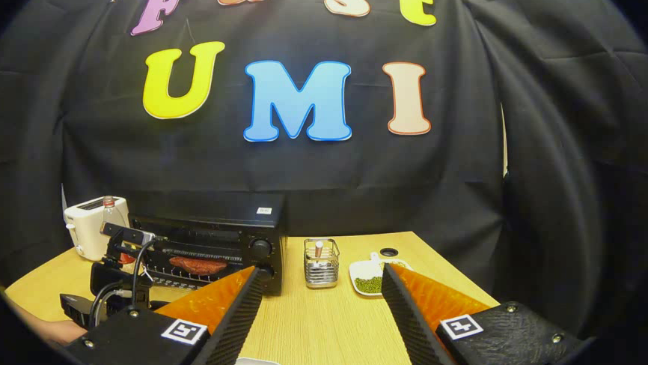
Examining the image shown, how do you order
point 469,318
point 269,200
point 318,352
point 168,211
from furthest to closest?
point 269,200, point 168,211, point 318,352, point 469,318

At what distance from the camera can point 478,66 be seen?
0.70m

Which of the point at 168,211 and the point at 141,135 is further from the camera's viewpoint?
the point at 141,135

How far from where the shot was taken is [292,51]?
670mm

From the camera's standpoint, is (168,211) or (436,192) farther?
(436,192)

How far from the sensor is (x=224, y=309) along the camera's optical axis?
8.9cm

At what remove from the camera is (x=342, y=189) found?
74.5 cm

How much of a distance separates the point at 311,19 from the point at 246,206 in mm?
734

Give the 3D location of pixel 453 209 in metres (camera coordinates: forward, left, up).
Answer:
(0.777, -0.472, -0.116)

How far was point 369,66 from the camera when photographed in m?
0.70

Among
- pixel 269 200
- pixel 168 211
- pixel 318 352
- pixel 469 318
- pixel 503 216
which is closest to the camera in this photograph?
pixel 469 318

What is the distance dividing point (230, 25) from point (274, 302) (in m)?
0.96

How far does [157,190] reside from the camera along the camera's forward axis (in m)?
0.68

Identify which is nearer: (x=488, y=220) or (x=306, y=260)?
(x=306, y=260)

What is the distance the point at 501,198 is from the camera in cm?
73.6

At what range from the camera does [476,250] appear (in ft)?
2.48

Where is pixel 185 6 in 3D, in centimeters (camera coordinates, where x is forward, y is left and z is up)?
(58.8, 56.5, 80.4)

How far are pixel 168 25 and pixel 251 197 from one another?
849mm

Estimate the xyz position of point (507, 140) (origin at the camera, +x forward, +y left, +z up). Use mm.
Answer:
(682, -681, 163)

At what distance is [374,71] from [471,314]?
0.80 metres

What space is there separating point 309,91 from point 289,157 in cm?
24.1

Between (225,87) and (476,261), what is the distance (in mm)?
1156

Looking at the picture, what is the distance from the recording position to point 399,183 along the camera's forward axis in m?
0.76
